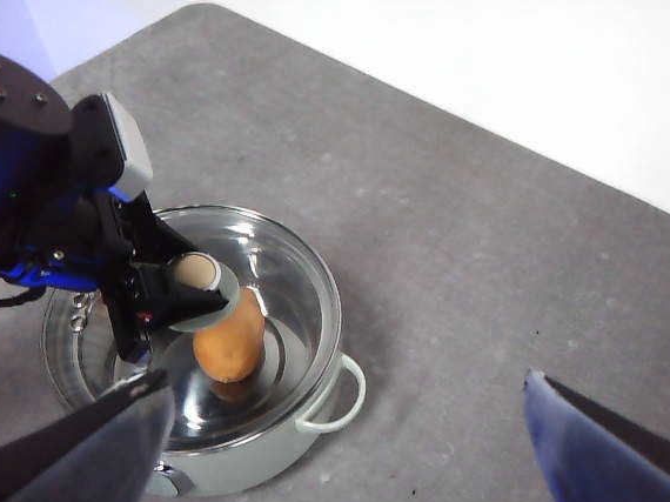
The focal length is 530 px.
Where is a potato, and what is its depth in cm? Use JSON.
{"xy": [228, 337], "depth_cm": 47.7}
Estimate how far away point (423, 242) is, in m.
0.682
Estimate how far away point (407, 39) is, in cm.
79.8
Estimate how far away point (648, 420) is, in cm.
56.4
